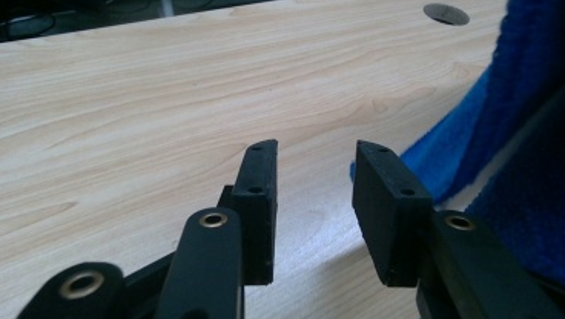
Q1. Which one is farther, camera-wise: the spot at (381, 25) or the spot at (343, 134)?
A1. The spot at (381, 25).

Q2. depth of the spot at (180, 120)
Use inches.
A2. About 8.7in.

Q3. Which one is farther, camera-wise: the spot at (252, 32) or the spot at (343, 177)?
A3. The spot at (252, 32).

Q4. What's the camera depth reading for the spot at (327, 88), in inches?
A4. About 10.0in.

Q5. What distance separates the spot at (77, 197) from the camera, in inches?
A5. About 7.0in.

